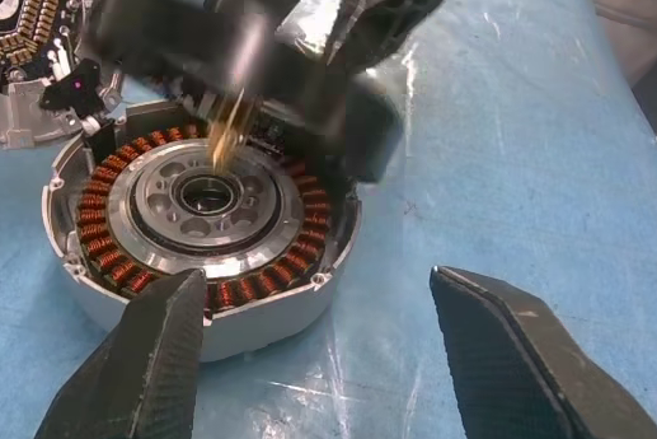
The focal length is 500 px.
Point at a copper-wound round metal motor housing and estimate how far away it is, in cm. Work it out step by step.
Position in the image: (268, 227)
Endpoints: (49, 183), (334, 287)
Size in pixels = sqrt((334 - 49)^2 + (287 - 183)^2) = 303 px
Physical size ≈ 8.7 cm
Depth = focal length * physical size / size in pixels = 500 * 8.7 / 303 = 14.4 cm
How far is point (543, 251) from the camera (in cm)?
18.6
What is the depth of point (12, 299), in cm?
15.2
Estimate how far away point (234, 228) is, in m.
0.144
